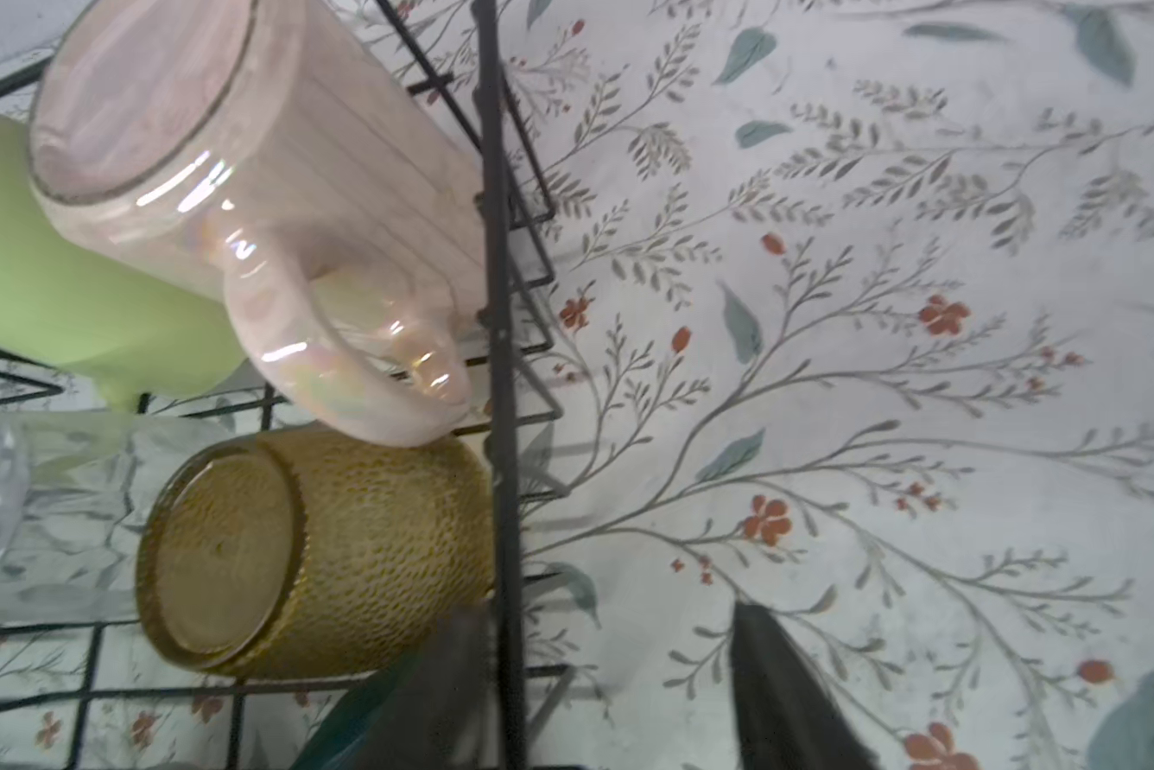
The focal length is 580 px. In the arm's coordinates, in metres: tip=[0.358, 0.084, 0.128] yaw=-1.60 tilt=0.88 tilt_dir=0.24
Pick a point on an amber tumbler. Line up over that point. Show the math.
Amber tumbler: pixel (325, 549)
Going straight down, the gripper lands at: (718, 598)
Gap right in the picture ~ -0.080 m
Gap up in the picture ~ 0.014 m
Picture right, in the arm's axes = (cos(yaw), sin(yaw)) = (cos(-1.60), sin(-1.60)) = (-0.029, -1.000)
Picture up, in the arm's axes = (-sin(yaw), cos(yaw)) = (1.000, -0.029)
Move = gap right * picture right + gap up * picture up = -0.080 * (-0.029, -1.000) + 0.014 * (1.000, -0.029) = (0.016, 0.080) m
Target = tip + move = (0.358, 0.084) + (0.016, 0.080) = (0.374, 0.164) m
Distance to move = sqrt(0.016**2 + 0.080**2) = 0.082 m
Lined up before the move (within 0.02 m)? 0.082 >= 0.02, so no
